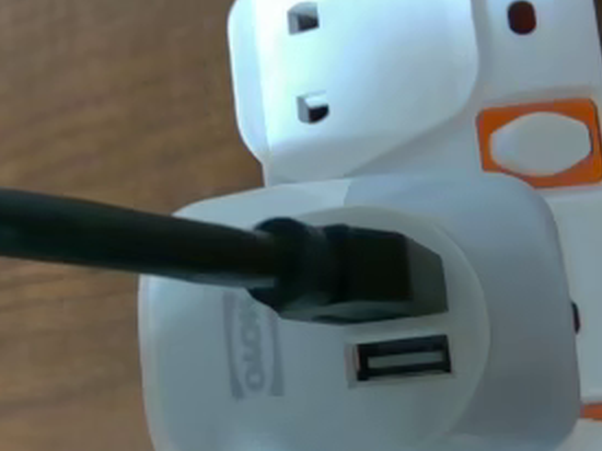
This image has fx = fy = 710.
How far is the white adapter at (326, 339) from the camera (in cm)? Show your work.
Physical size ≈ 6.5 cm
Edges: (142, 360), (569, 313)
Size in pixels = √((569 − 142)² + (360 − 313)²) = 430 px
Distance = focal length × physical size ÷ size in pixels = 710 × 6.5 ÷ 430 = 10.7 cm
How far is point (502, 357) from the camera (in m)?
0.095
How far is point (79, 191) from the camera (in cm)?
19.2
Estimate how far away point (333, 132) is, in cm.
13.7
